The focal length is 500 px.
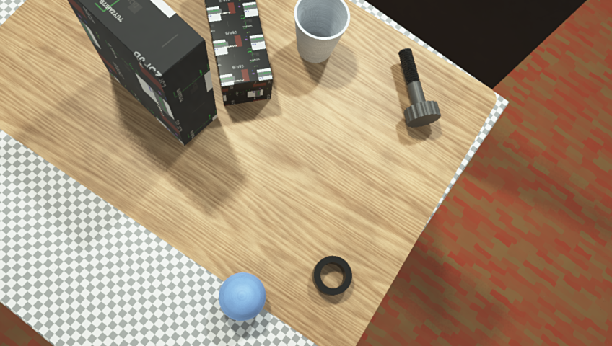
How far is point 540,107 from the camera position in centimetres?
166.9

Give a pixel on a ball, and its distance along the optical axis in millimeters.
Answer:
(242, 296), 579 millimeters

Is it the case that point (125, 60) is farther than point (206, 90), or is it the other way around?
point (206, 90)

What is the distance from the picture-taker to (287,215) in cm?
66.8

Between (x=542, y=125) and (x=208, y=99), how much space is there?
1.365 meters

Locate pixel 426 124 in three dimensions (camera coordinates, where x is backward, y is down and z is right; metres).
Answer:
(-0.720, -0.070, 0.173)

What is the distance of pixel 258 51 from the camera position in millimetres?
659

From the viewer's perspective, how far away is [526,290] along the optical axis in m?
1.493

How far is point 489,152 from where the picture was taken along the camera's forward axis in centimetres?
160.4

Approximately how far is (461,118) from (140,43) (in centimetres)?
46.1

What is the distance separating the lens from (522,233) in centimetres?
154.1

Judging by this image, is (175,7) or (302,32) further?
(175,7)

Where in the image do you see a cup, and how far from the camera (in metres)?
[320, 25], 0.730 metres

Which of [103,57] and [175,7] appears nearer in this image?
[103,57]

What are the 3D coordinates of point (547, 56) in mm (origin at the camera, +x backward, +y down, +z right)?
(-1727, -400, 827)

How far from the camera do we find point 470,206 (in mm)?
1547

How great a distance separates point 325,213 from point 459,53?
0.608 metres

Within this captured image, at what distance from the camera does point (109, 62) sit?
2.070 feet

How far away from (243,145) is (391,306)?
92.0cm

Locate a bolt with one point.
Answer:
(419, 107)
